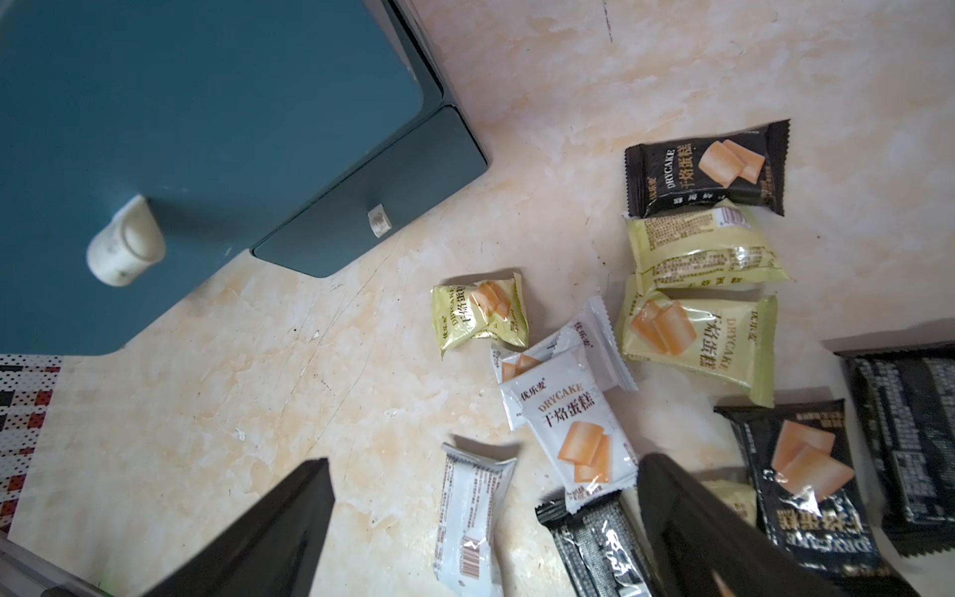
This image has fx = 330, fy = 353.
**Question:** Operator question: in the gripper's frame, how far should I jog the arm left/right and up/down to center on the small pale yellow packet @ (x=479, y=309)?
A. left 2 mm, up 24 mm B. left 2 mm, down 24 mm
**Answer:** B. left 2 mm, down 24 mm

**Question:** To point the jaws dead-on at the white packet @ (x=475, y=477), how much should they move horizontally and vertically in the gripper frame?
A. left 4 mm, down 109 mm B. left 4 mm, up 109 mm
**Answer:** A. left 4 mm, down 109 mm

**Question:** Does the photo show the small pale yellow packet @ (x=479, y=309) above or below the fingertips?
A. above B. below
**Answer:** A. above

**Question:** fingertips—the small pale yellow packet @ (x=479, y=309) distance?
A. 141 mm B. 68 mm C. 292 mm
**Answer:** A. 141 mm

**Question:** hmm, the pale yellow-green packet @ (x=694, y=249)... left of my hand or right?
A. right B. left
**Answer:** A. right

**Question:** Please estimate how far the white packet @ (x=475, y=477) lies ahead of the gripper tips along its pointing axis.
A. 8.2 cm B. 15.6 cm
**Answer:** A. 8.2 cm

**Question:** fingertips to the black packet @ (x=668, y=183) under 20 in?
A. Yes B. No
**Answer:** A. Yes

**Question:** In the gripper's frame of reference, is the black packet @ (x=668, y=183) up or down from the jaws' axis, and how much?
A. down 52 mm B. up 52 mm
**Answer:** B. up 52 mm

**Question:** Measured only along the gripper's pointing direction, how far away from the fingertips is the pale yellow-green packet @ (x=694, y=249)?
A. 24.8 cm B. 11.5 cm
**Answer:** B. 11.5 cm

